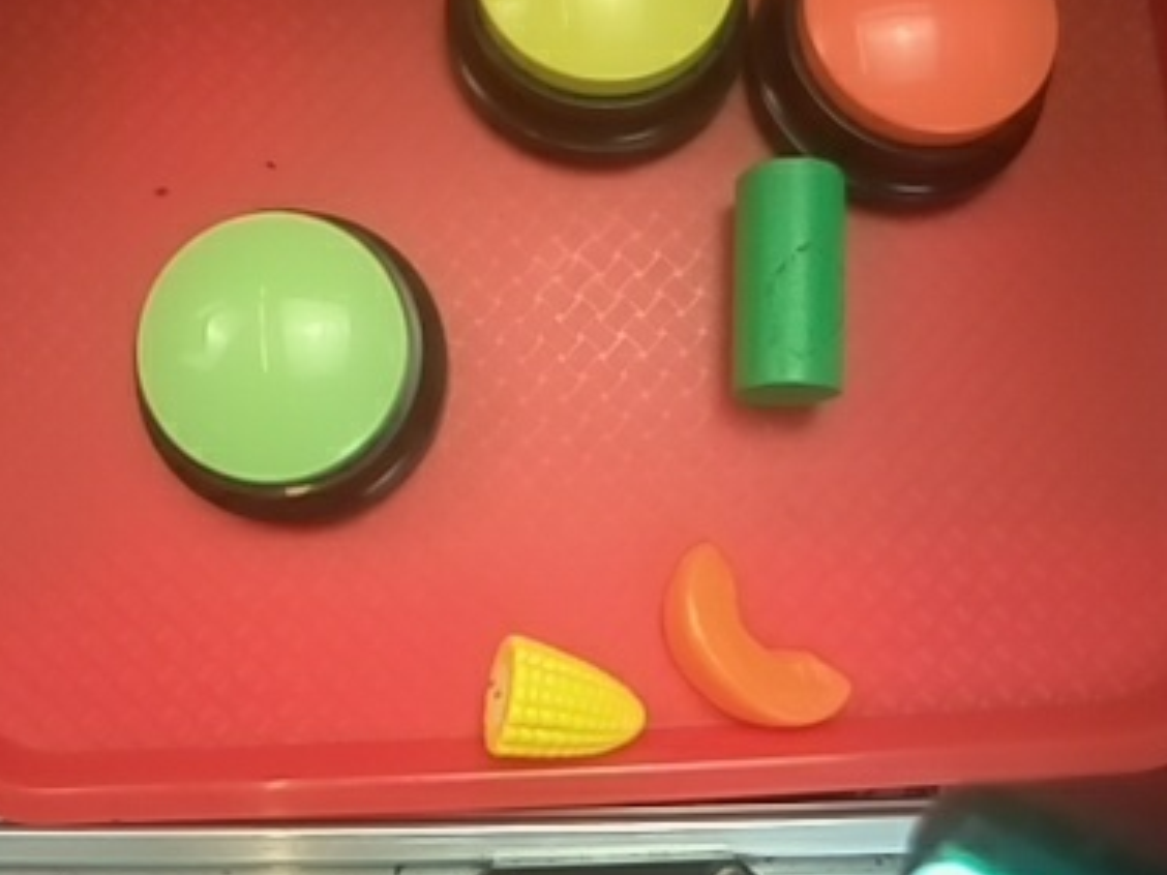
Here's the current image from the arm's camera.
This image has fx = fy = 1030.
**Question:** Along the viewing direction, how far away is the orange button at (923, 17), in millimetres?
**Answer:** 268 mm

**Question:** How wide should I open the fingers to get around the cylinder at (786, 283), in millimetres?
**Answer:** 30 mm

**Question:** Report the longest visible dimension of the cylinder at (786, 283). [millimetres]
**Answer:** 67 mm

